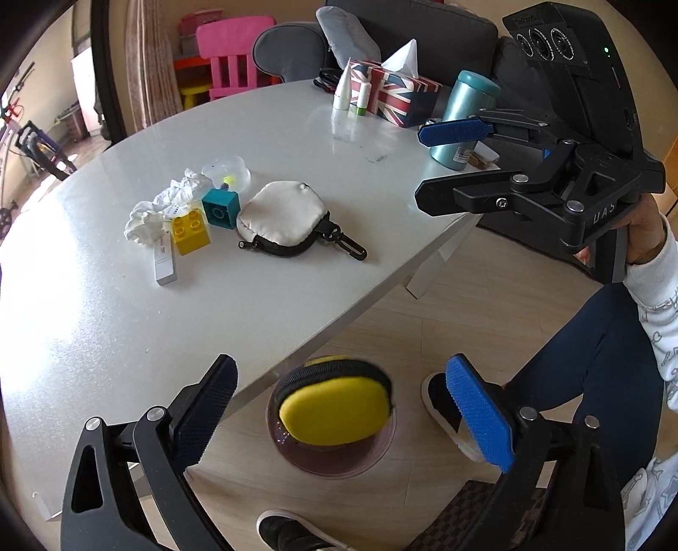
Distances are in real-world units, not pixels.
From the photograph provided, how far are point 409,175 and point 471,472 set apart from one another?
0.725 meters

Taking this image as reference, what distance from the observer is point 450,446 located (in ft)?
1.796

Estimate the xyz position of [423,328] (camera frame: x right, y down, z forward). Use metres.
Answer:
(0.230, 0.118, 0.717)

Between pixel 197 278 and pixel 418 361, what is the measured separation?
0.604 m

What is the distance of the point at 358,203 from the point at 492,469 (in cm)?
77.1

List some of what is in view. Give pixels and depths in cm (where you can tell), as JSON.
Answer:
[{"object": "round yellow zip case", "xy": [335, 413]}, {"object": "dark pink bin", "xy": [382, 449], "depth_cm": 35.4}]

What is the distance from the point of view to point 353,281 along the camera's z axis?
220mm

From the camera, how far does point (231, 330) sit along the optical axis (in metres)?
0.182

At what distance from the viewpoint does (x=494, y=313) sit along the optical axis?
0.784m

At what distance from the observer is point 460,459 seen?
0.529m

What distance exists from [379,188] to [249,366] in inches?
9.43

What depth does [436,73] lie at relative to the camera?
837 millimetres

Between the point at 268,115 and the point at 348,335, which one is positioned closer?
the point at 268,115

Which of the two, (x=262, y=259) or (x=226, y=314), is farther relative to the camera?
(x=262, y=259)

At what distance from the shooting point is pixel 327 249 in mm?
234

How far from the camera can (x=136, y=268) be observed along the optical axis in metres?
0.193

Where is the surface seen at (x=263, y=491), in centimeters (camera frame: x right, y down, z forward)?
(-18.0, 46.4, 43.9)

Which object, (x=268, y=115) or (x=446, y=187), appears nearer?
(x=446, y=187)
